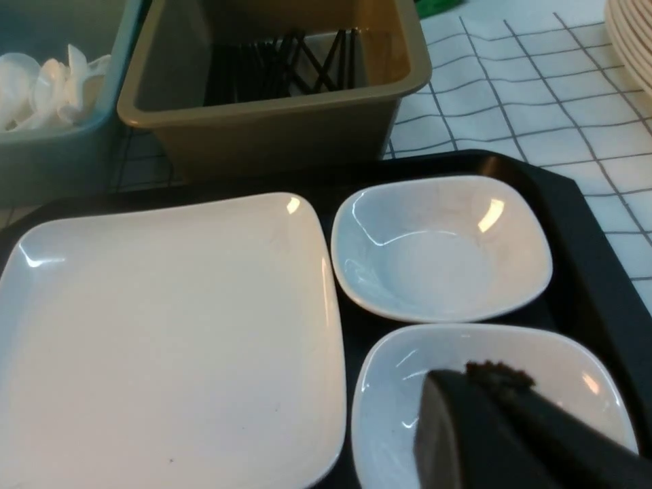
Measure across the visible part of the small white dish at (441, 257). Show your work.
Real size ~ 13.1 cm
Edge pixels: (333, 261), (546, 240)
Size in the image = sqrt((546 - 333)**2 + (261 - 240)**2) = 214 px
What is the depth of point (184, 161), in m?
0.506
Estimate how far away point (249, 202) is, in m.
0.473
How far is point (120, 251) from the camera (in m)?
0.481
